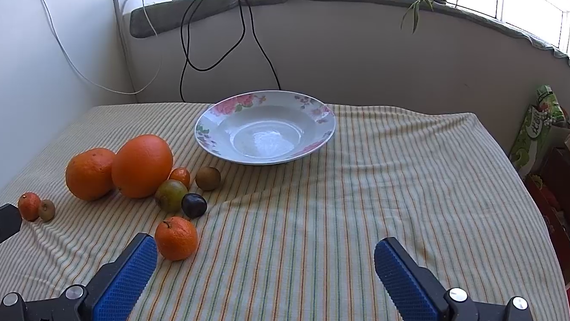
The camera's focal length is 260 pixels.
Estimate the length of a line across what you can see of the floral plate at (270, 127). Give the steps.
Physical span ~ 17.3 cm
Opposite edges: (194, 131), (335, 124)
Apparent span = sqrt((335 - 194)**2 + (131 - 124)**2) = 141 px
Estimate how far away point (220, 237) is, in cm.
22.4
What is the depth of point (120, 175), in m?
0.245
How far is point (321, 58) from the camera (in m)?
0.543
